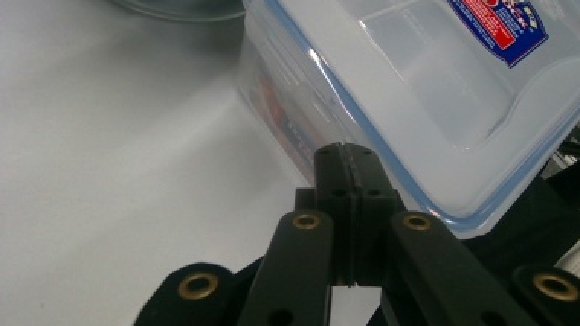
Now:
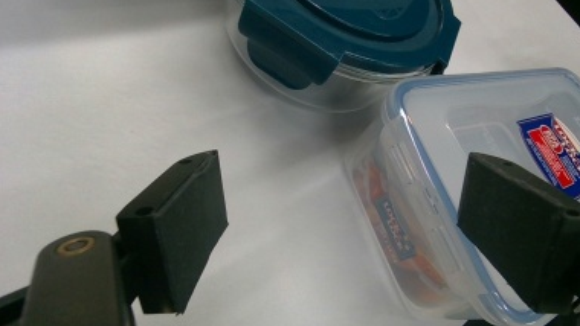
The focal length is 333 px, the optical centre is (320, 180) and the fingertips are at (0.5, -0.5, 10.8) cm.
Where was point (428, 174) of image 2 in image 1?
[319, 71]
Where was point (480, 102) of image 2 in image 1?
out of view
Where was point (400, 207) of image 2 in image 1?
[300, 123]
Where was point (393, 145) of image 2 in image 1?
[263, 41]
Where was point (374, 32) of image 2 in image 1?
out of view
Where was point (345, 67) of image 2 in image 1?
out of view
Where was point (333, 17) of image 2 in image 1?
out of view
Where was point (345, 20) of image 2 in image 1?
out of view
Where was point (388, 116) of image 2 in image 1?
[247, 0]
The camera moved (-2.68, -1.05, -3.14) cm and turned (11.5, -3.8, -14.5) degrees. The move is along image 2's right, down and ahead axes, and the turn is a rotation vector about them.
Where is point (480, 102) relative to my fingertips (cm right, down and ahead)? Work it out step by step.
In image 1: out of view, so can't triangulate
Depth ~ 18.4 cm
Right of the camera = (x - centre x) * depth / focal length = (480 - 320) * 18.4 / 333 = 8.8 cm
Down from the camera = (y - centre y) * depth / focal length = (102 - 180) * 18.4 / 333 = -4.3 cm
From the fingertips = (right, down, depth) - fingertips = (8.8, -4.3, 18.4) - (0.5, -0.5, 10.8) = (8.3, -3.8, 7.6) cm
Between the fingers? no
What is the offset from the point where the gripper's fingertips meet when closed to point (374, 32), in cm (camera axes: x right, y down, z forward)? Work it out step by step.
In image 1: out of view, so can't triangulate
Depth ~ 17.0 cm
Right of the camera = (x - centre x) * depth / focal length = (374 - 320) * 17.0 / 333 = 2.8 cm
Down from the camera = (y - centre y) * depth / focal length = (32 - 180) * 17.0 / 333 = -7.6 cm
From the fingertips = (right, down, depth) - fingertips = (2.8, -7.6, 17.0) - (0.5, -0.5, 10.8) = (2.3, -7.1, 6.2) cm
Between the fingers? no
